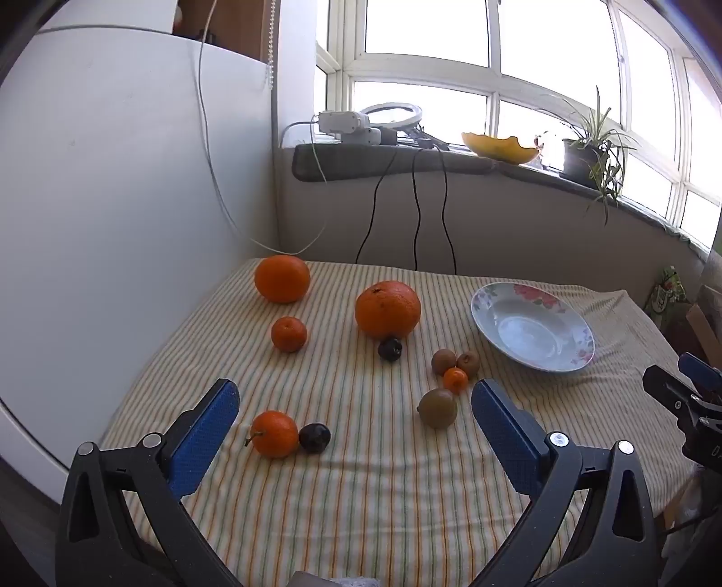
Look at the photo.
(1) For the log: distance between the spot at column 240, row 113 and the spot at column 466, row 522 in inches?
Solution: 23.8
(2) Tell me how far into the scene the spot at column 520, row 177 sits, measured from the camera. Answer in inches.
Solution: 18.8
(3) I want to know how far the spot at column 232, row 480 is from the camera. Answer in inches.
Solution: 6.4
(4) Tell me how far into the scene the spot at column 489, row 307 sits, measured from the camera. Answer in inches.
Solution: 13.1
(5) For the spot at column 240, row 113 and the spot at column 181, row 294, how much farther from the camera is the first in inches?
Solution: 2.0
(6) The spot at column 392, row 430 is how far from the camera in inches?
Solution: 8.4
